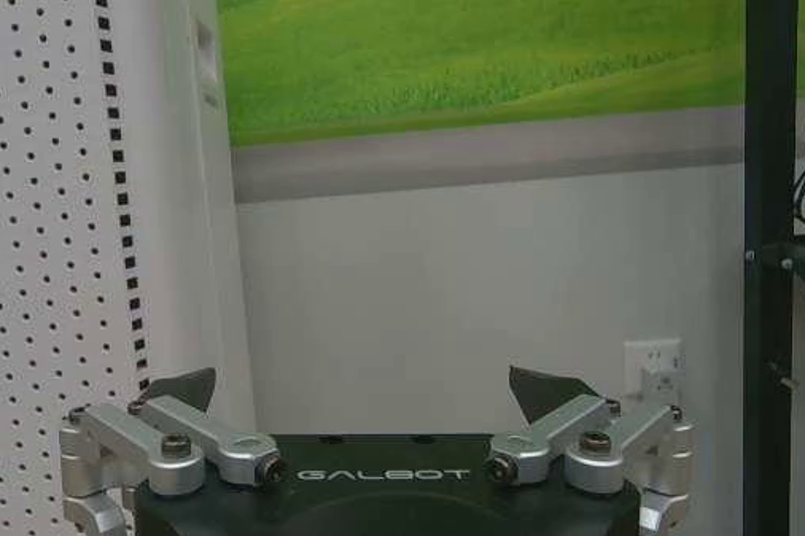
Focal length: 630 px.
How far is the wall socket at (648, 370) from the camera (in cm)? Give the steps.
True size ≈ 8.0 cm
Endpoints: (624, 370), (681, 370)
Size in pixels = 681 - 624 = 57 px
Depth = focal length × true size / size in pixels = 630 × 8.0 / 57 = 88.4 cm
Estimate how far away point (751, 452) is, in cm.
85.4
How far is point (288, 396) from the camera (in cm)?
98.4
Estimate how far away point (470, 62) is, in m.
0.91
